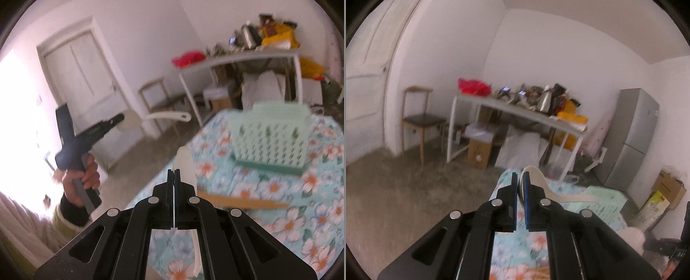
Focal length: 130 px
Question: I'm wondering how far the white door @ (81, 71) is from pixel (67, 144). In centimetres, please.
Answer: 177.5cm.

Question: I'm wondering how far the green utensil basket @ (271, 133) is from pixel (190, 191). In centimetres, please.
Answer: 21.5cm.

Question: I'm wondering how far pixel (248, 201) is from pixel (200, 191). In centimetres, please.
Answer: 12.1cm.

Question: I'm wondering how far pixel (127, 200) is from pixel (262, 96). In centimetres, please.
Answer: 170.5cm.

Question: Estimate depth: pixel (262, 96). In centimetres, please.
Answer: 111.9cm.

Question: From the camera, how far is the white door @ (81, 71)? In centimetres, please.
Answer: 124.1cm.

